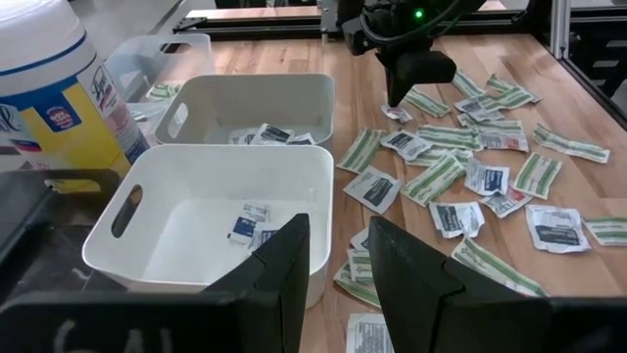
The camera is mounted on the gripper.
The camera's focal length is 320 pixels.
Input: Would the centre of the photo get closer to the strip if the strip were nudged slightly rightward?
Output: No.
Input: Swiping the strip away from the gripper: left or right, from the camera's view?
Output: Right.
